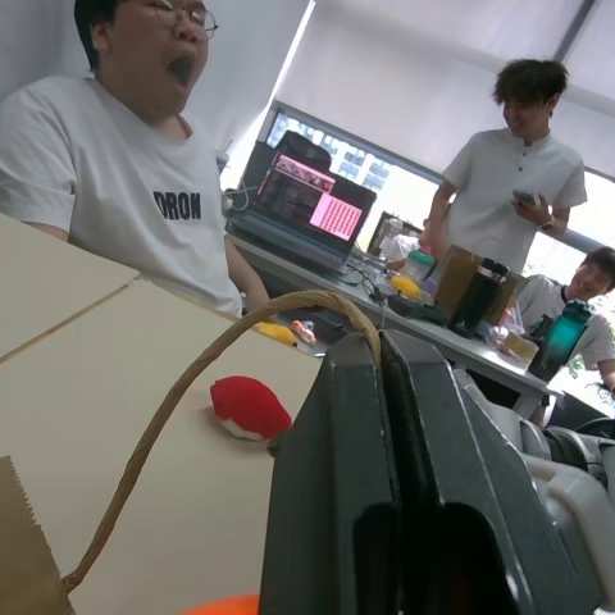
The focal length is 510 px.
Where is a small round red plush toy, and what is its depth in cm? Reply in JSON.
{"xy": [247, 409], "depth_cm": 45.0}
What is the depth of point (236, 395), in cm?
45.1
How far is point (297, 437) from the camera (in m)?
0.07
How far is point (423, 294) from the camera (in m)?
1.37
